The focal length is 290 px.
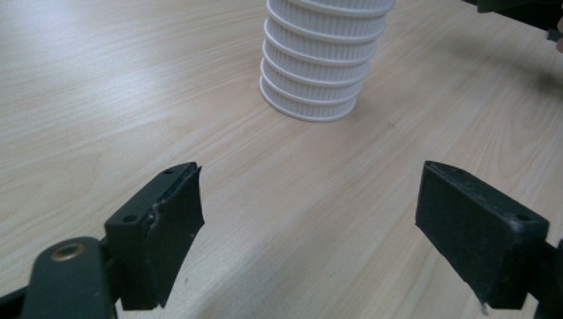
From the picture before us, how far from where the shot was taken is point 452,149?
21.1cm

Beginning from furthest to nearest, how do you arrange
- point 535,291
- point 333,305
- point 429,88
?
point 429,88 > point 333,305 > point 535,291

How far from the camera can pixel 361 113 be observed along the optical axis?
8.86 inches

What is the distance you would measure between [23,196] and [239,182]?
0.108 m

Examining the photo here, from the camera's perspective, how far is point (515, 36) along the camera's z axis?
1.267 feet

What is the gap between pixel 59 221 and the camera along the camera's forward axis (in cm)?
13.8

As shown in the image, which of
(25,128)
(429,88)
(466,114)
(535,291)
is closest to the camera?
(535,291)

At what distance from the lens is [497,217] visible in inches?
2.53

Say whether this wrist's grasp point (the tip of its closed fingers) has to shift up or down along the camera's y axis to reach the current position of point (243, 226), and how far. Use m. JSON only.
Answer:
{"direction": "down", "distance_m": 0.027}

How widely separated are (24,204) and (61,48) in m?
0.151

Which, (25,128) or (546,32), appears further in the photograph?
(546,32)

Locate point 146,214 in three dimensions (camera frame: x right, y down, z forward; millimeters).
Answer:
(-31, 12, 65)

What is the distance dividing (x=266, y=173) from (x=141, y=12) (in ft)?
0.772

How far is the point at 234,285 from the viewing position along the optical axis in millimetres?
129

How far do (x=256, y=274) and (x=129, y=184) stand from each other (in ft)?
0.279

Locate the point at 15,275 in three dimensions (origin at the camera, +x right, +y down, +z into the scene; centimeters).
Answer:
(-11.0, 4.8, 11.9)

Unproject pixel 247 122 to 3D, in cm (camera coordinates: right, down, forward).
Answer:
(-2.4, -2.6, 20.1)

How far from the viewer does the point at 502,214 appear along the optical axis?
0.064 m

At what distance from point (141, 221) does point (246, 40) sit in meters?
0.252

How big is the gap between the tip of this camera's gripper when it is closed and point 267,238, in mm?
49

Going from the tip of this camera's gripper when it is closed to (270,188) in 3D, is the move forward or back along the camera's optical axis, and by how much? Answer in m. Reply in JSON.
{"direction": "forward", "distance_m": 0.054}

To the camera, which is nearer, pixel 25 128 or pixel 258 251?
pixel 258 251

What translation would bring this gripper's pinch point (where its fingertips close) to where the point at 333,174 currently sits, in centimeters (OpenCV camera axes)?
(2.3, 0.2, 6.7)

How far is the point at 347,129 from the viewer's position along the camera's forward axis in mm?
210

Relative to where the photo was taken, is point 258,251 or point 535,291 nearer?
point 535,291

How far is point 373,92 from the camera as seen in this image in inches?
9.73
